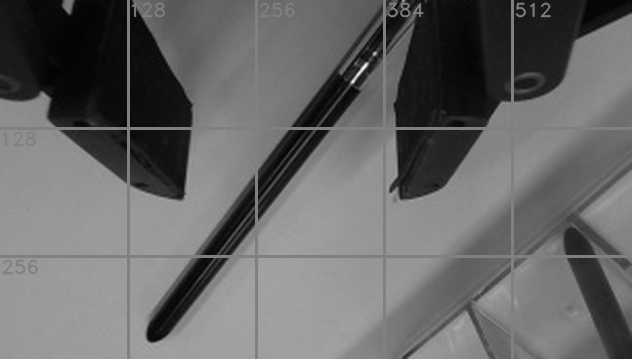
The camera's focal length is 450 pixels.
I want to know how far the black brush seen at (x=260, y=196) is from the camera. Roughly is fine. 125 mm
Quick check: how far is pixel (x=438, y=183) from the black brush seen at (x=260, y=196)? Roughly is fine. 53 mm
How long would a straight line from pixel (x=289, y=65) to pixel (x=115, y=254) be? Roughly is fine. 77 mm
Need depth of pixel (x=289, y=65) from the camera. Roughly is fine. 115 mm
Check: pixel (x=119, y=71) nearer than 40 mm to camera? no
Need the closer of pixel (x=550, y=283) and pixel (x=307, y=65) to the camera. pixel (x=307, y=65)
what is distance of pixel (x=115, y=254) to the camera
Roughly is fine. 137 mm
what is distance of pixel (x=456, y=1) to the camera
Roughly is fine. 71 mm
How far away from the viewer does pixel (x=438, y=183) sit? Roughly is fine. 90 mm
